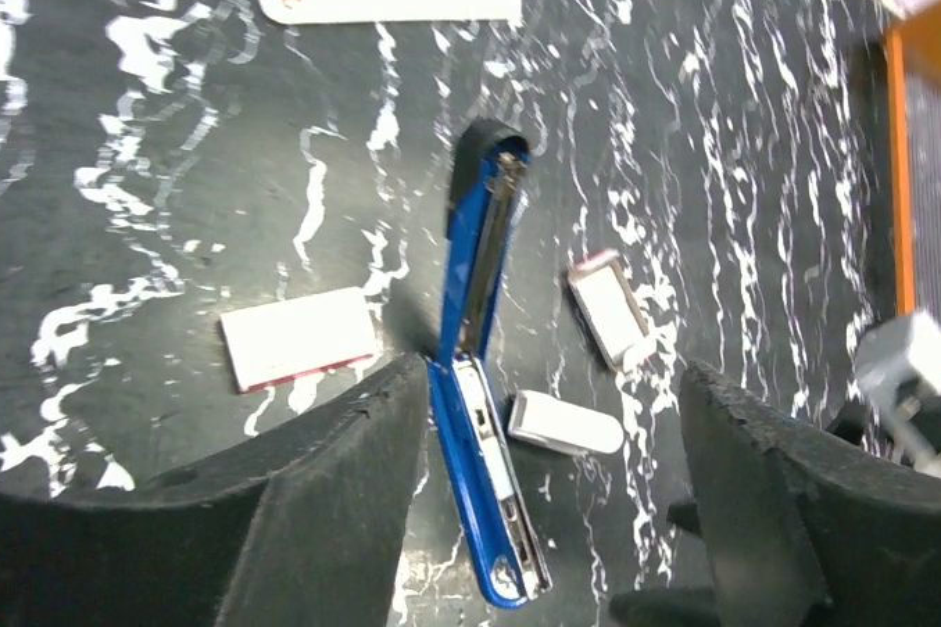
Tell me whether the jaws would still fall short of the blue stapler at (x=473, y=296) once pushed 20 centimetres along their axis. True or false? false
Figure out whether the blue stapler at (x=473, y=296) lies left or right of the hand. left
